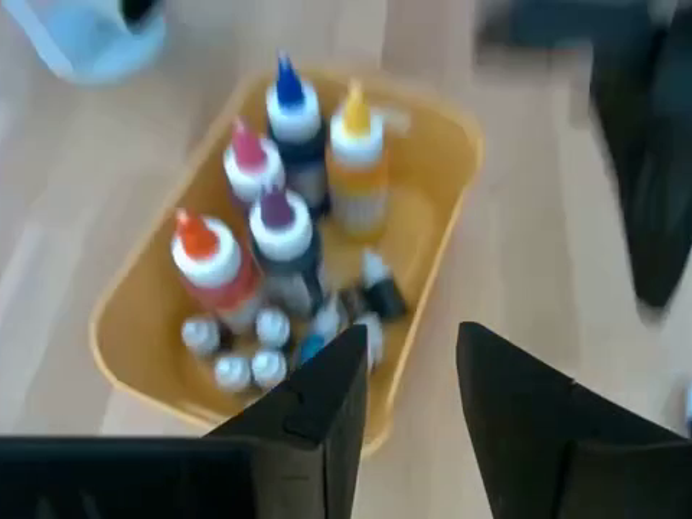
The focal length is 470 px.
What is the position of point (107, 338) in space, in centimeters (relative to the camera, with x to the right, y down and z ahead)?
(-10.8, 3.6, 21.8)

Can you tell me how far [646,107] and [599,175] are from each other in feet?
0.760

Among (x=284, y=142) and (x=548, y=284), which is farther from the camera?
(x=548, y=284)

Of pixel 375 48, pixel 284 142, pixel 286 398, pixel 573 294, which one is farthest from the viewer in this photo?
pixel 375 48

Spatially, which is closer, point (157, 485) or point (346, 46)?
point (157, 485)

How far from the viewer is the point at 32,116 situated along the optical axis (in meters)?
0.377

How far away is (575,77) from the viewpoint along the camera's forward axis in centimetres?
38.1

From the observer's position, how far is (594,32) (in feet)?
0.372

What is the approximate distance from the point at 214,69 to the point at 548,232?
0.973 feet

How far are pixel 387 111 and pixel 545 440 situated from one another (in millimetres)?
250

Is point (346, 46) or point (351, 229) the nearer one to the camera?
point (351, 229)

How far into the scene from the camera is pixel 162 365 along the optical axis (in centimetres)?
25.1

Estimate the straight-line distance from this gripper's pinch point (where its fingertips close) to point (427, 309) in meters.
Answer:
0.190

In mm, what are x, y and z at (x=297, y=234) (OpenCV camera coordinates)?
(-21, -11, 213)

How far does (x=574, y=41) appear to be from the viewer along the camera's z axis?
11.6 cm

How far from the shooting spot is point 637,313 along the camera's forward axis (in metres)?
0.288

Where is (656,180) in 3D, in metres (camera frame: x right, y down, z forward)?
(0.094, -0.024, 0.135)

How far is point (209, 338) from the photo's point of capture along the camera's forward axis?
25.5 cm

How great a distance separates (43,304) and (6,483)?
0.315 metres

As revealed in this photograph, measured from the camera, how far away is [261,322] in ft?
0.826

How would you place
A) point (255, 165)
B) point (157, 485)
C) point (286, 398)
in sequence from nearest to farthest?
1. point (157, 485)
2. point (286, 398)
3. point (255, 165)

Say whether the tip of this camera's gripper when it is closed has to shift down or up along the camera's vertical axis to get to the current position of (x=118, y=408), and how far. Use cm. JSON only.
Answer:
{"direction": "down", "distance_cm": 6.6}

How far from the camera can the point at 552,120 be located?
1.186ft

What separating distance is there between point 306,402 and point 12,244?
34.0 cm

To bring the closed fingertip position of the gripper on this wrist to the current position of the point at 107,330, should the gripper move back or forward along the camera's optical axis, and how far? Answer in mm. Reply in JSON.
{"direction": "forward", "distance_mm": 110}

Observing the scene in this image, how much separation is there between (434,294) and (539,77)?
0.222 m

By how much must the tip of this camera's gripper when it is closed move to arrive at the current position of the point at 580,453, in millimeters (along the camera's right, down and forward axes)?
(12, 4, -53)
